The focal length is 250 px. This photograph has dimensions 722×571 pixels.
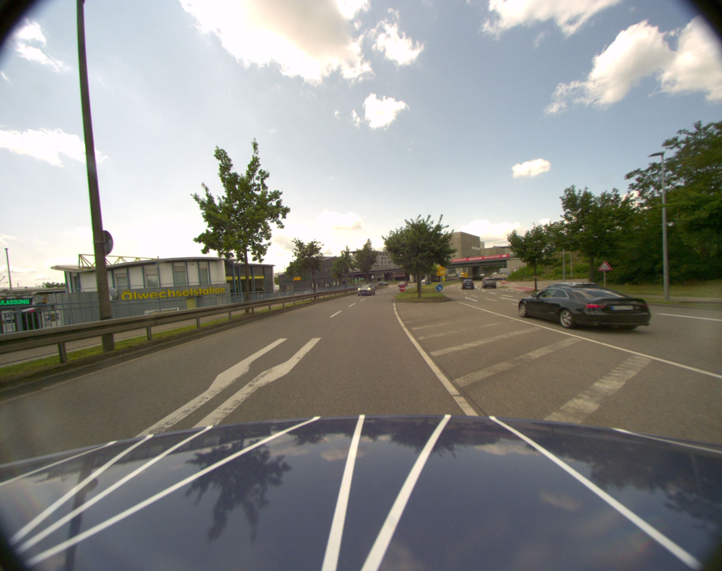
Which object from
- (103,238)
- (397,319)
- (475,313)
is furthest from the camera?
(475,313)

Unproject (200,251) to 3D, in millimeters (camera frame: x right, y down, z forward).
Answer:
(-7457, -1683, 11707)

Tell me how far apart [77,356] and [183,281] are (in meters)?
23.6

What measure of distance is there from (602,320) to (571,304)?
4.74 feet

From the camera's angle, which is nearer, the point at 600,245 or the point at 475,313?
the point at 475,313

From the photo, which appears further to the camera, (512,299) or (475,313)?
(512,299)

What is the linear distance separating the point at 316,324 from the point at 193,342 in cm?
443

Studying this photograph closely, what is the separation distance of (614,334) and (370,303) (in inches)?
636

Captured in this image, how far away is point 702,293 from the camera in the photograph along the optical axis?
16.6 metres

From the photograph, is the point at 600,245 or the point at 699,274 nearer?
the point at 600,245

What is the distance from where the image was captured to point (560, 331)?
823 cm

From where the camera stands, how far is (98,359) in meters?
5.93

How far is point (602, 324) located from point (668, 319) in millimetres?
1168

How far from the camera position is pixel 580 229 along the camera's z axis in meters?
20.4

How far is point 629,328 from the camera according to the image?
19.2 ft

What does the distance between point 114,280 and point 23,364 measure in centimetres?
2399

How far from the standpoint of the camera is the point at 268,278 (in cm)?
4446

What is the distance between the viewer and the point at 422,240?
2211cm

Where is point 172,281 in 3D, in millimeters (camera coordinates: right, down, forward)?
(-19513, -697, 25962)

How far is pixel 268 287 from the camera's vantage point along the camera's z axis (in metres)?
43.3

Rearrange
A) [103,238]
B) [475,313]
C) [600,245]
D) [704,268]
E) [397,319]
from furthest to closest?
1. [704,268]
2. [600,245]
3. [475,313]
4. [397,319]
5. [103,238]

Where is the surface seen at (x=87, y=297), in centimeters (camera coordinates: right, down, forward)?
(-2469, 78, 2274)

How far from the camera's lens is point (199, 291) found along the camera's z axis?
26674 mm
